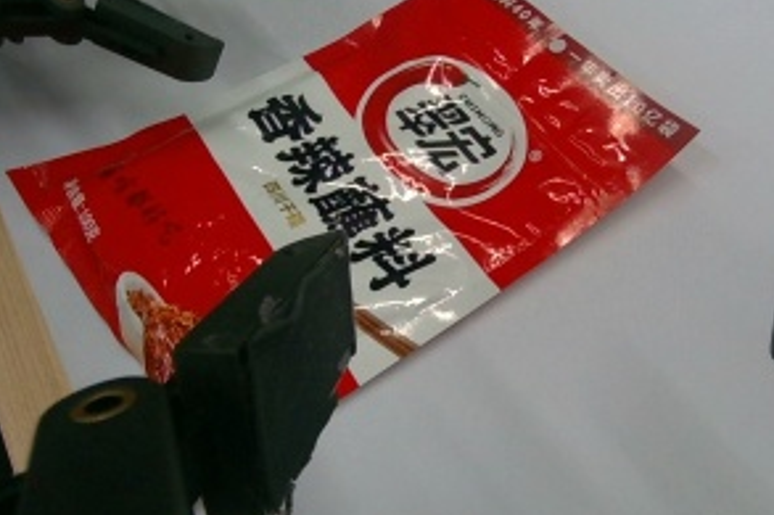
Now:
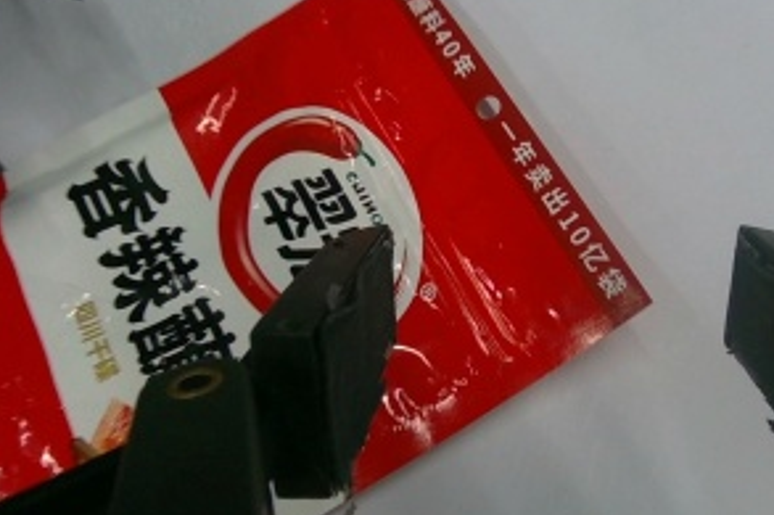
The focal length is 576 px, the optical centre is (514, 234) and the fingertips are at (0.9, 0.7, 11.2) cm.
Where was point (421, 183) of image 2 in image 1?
[517, 93]
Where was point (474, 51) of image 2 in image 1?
[541, 14]
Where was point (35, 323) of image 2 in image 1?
[237, 193]
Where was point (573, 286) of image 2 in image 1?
[641, 135]
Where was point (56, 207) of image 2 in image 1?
[241, 122]
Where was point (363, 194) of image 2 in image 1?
[473, 106]
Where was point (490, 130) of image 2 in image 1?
[561, 58]
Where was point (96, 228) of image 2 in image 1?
[271, 136]
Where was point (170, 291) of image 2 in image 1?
[334, 174]
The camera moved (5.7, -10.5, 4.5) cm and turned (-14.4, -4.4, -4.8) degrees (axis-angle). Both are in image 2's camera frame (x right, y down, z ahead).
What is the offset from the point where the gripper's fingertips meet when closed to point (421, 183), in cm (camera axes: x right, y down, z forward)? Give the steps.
Match in image 1: (517, 93)
Lens distortion: small
Without the rotation = (517, 93) rotated by (14.4, 4.4, 4.8) degrees = (584, -72)
Shift in y = -72 - 183 = -255 px
Pixels from centre = -72 - 234 = -306 px
Depth = (focal length * move down - pixels from centre * move ahead) / shift = (576 * (-10.5) - (-306) * 4.5) / (-255) = (-6048 - (-1377)) / (-255) = -4671 / (-255) = 18.3 cm
Right of the camera = (x - centre x) * depth / focal length = (421 - 514) * 18.3 / 576 = -3.0 cm
Down from the camera = (y - centre y) * depth / focal length = (183 - 234) * 18.3 / 576 = -1.6 cm
From the fingertips = (right, down, depth) - fingertips = (-3.0, -1.6, 18.3) - (0.9, 0.7, 11.2) = (-3.9, -2.3, 7.1) cm
Would the fingertips close on that exact spot? no
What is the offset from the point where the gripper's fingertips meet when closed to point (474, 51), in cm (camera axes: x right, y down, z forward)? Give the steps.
Match in image 1: (541, 14)
Lens distortion: small
Without the rotation = (541, 14) rotated by (14.4, 4.4, 4.8) degrees = (621, -171)
Shift in y = -171 - 51 = -222 px
Pixels from centre = -171 - 234 = -405 px
Depth = (focal length * move down - pixels from centre * move ahead) / shift = (576 * (-10.5) - (-405) * 4.5) / (-222) = (-6048 - (-1822.5)) / (-222) = -4225.5 / (-222) = 19.0 cm
Right of the camera = (x - centre x) * depth / focal length = (474 - 514) * 19.0 / 576 = -1.3 cm
Down from the camera = (y - centre y) * depth / focal length = (51 - 234) * 19.0 / 576 = -6.0 cm
From the fingertips = (right, down, depth) - fingertips = (-1.3, -6.0, 19.0) - (0.9, 0.7, 11.2) = (-2.2, -6.7, 7.8) cm
Would the fingertips close on that exact spot? no
